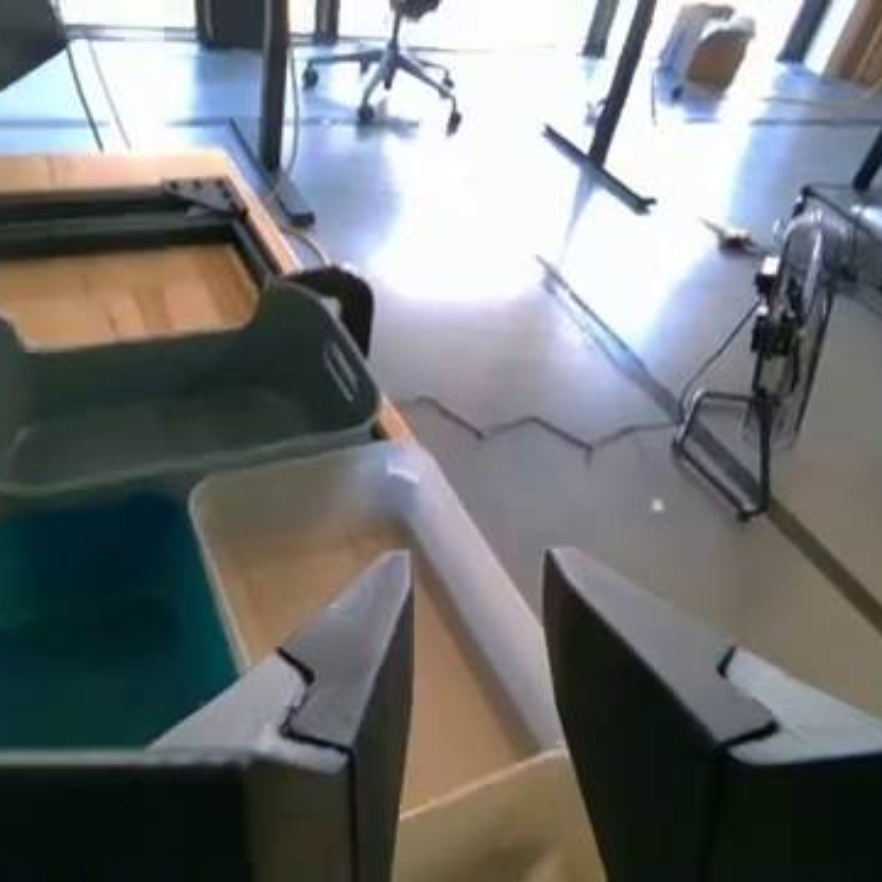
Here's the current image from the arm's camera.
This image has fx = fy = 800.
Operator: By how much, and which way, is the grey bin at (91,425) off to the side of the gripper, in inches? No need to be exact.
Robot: 8 inches left.
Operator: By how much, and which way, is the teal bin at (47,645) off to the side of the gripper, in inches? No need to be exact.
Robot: 7 inches left.
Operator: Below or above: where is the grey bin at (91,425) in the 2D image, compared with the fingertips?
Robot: Above.
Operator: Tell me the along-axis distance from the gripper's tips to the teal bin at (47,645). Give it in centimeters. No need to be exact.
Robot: 22 centimeters.
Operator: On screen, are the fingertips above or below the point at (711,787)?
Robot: Above.
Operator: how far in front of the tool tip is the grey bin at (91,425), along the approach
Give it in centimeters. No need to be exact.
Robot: 35 centimeters.
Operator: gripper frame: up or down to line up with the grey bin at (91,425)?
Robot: Down.
